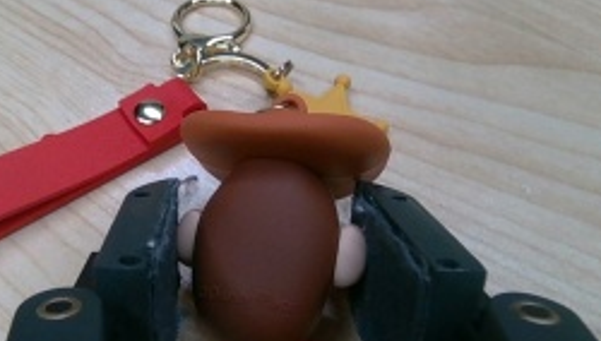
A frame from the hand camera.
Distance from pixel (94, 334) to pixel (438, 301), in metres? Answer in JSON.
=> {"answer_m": 0.044}
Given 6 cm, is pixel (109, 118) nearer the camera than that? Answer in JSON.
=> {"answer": false}
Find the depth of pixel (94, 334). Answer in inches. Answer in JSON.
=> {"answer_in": 2.3}
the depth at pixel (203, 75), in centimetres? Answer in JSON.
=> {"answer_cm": 14.4}
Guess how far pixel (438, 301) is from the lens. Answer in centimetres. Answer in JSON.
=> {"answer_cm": 7.1}
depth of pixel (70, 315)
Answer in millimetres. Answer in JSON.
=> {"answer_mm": 61}
